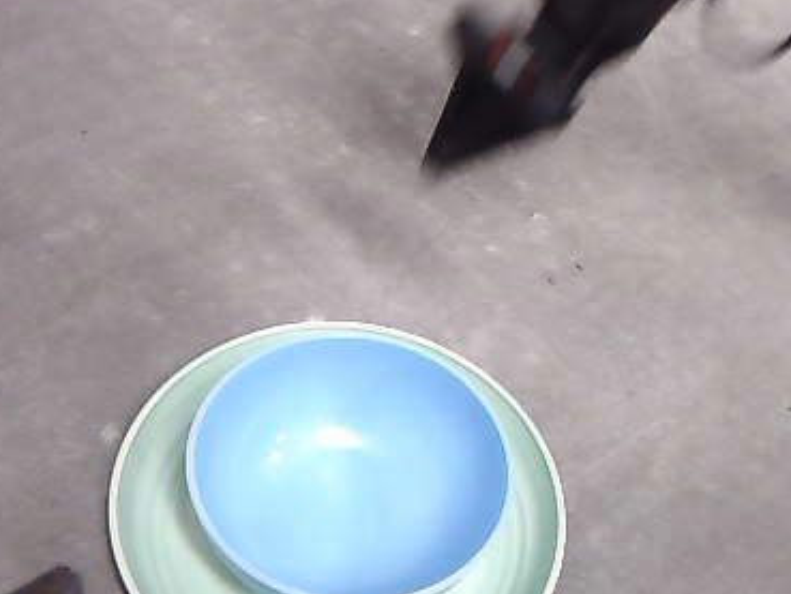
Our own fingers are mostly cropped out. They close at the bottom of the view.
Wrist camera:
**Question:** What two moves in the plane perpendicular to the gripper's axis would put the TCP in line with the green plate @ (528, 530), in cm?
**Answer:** Go 3.7 cm right and 16.6 cm down.

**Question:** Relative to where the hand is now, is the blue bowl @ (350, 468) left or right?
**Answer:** Left, judging by the image.

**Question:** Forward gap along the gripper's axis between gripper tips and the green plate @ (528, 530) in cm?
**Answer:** Roughly 29.4 cm.

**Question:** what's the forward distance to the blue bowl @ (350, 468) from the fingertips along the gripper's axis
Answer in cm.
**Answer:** 31.0 cm.

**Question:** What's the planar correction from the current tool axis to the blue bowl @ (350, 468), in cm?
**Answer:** Go 4.7 cm left and 14.2 cm down.

